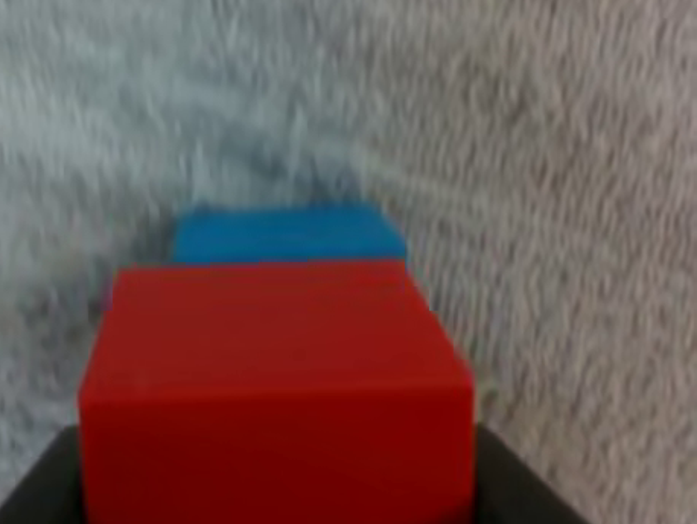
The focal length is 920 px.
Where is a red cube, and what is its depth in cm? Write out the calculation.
Location: (279, 395)
Edge pixels: (79, 407), (472, 407)
Apparent size = 472 - 79 = 393 px
Actual size ≈ 3.8 cm
Depth = focal length × actual size / apparent size = 920 × 3.8 / 393 = 8.9 cm
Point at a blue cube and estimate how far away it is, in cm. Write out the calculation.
Location: (286, 236)
Edge pixels: (173, 236), (395, 231)
Apparent size = √((395 - 173)² + (236 - 231)²) = 222 px
Actual size ≈ 4.1 cm
Depth = focal length × actual size / apparent size = 920 × 4.1 / 222 = 17.0 cm
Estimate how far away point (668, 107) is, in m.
0.187
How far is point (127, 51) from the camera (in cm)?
18.0
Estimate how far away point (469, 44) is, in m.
0.182
